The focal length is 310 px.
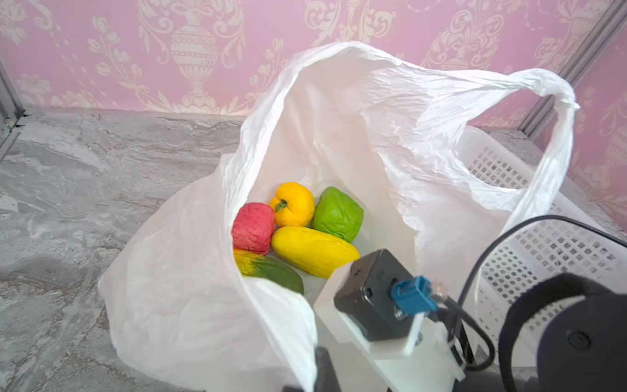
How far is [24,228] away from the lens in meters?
0.396

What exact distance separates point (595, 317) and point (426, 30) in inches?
25.15

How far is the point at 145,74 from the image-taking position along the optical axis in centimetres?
57.1

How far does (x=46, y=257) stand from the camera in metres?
0.377

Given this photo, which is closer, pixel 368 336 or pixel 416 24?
pixel 368 336

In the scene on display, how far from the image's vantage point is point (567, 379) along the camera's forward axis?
0.102 m

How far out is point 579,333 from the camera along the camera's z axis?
10.9cm

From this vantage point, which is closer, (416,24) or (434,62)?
(416,24)

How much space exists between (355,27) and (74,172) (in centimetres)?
53.5

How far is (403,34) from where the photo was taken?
2.030 ft

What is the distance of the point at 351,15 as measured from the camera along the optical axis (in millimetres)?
573

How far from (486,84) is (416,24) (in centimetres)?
45.6

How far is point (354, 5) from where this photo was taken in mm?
562

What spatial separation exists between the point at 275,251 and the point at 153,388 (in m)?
0.189

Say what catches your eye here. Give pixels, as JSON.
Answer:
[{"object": "plastic bag", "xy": [352, 131]}]

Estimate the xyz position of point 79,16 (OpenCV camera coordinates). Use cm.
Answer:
(-37.9, -27.1, 48.9)

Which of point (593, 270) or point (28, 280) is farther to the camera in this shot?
point (593, 270)

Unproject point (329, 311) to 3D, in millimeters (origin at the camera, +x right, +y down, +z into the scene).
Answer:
(8, 56, 161)
